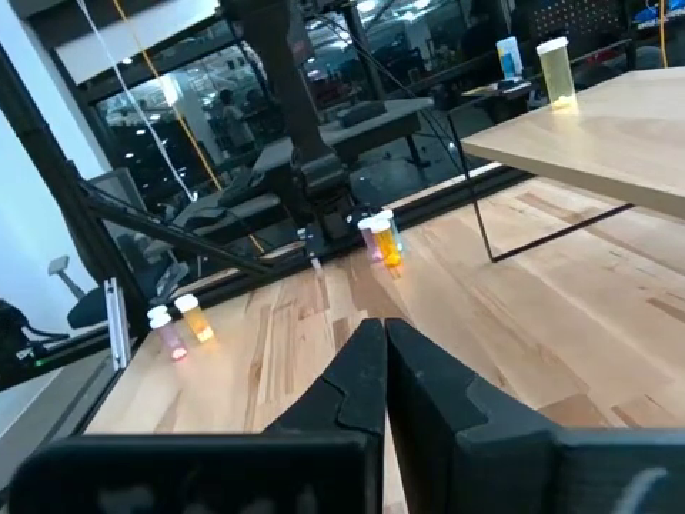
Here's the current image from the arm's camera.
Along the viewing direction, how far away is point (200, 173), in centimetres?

Point (200, 173) sits about 374.3 centimetres away.

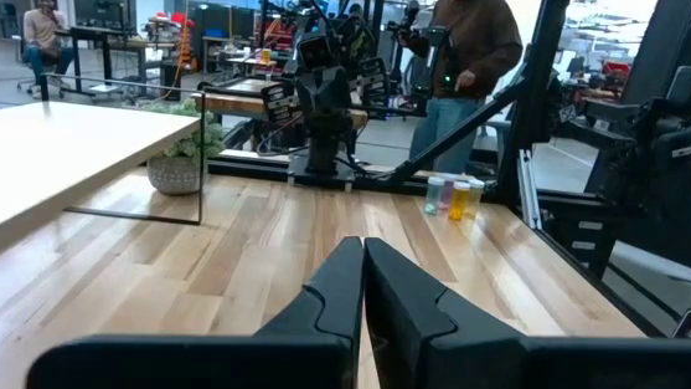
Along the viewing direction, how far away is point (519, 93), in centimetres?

Point (519, 93) sits about 71.4 centimetres away.

